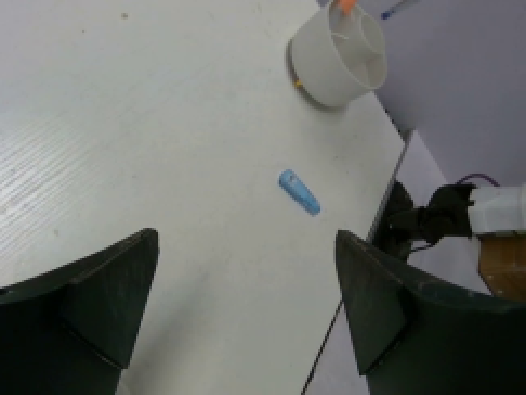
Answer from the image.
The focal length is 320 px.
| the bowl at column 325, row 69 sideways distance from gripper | right 103 mm |
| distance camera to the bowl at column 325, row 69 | 473 mm |
